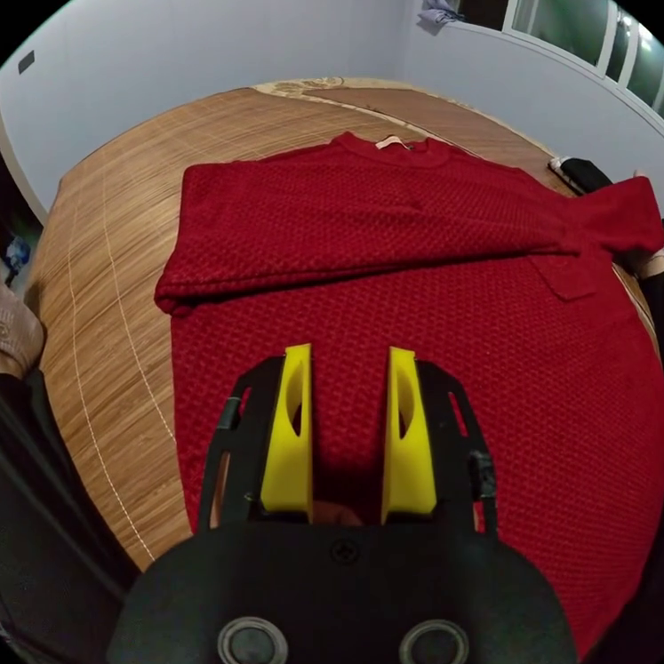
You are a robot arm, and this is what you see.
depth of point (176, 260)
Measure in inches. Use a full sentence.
Point (176, 260) appears at a camera distance of 7.3 inches.
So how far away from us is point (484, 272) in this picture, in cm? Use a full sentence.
From where the picture was taken, point (484, 272) is about 21.9 centimetres away.
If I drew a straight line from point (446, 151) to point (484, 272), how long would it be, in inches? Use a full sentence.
The estimated distance from point (484, 272) to point (446, 151) is 11.8 inches.
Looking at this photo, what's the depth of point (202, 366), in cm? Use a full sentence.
From where the picture was taken, point (202, 366) is about 16.5 centimetres away.
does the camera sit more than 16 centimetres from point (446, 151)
Yes
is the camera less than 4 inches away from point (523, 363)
No
